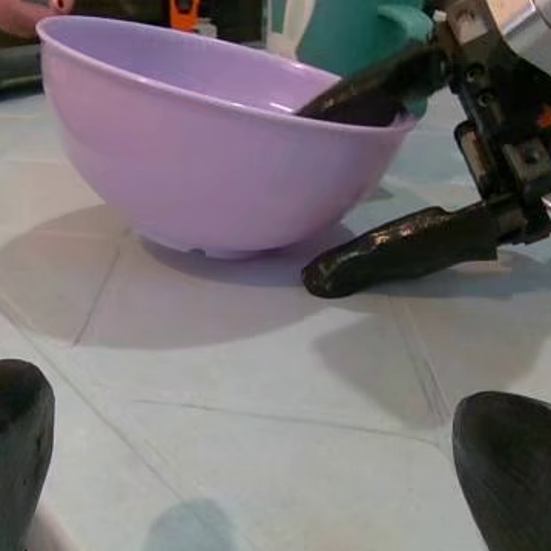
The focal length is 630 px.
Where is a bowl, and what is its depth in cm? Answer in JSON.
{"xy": [180, 128], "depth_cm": 18.8}
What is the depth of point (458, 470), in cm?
10.4
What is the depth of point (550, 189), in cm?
20.8
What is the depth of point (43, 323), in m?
0.217
